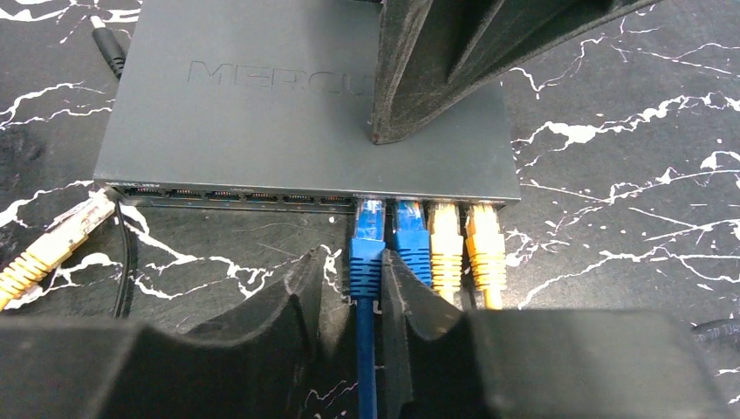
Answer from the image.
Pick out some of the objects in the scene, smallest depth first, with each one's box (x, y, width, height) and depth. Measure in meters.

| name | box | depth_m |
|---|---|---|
| yellow ethernet cable | [0, 190, 115, 120] | 0.132 |
| black power cable | [112, 200, 19, 119] | 0.138 |
| black network switch | [94, 0, 425, 212] | 0.147 |
| yellow ethernet cable | [428, 203, 36, 102] | 0.148 |
| yellow ethernet cable | [466, 204, 40, 106] | 0.151 |
| black power cable | [90, 16, 36, 63] | 0.175 |

